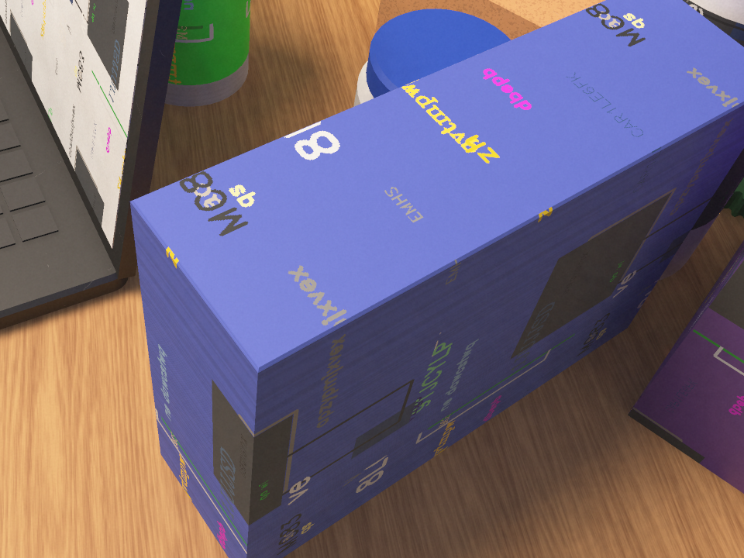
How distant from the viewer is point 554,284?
12.39 inches

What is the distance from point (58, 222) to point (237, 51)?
0.132 m

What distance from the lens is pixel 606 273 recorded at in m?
0.346

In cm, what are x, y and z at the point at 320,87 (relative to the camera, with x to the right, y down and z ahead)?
(-2.9, -10.6, 50.8)

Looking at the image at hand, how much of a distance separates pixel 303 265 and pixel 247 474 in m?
0.071

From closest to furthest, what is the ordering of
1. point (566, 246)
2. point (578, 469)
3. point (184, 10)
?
point (566, 246)
point (578, 469)
point (184, 10)

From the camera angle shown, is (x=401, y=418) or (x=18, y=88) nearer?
(x=401, y=418)

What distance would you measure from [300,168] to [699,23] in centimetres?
16.3

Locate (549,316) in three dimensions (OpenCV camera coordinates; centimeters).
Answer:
(6.6, 1.4, 33.9)

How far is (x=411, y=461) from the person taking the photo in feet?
1.196

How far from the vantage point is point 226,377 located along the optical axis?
24.2 centimetres

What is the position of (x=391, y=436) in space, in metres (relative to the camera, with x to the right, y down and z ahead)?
(0.007, 0.056, 0.324)

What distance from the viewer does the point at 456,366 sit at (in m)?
0.312

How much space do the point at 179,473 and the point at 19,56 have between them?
0.797ft

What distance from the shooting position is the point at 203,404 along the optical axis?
0.903ft

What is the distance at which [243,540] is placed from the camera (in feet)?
1.022

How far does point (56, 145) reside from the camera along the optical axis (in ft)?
1.447

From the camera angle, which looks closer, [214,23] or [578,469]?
[578,469]

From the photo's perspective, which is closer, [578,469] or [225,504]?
[225,504]

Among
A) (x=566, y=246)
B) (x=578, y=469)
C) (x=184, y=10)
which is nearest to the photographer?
(x=566, y=246)

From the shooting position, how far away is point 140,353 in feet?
1.293

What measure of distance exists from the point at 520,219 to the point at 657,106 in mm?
74

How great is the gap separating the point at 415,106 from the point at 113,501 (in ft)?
0.636
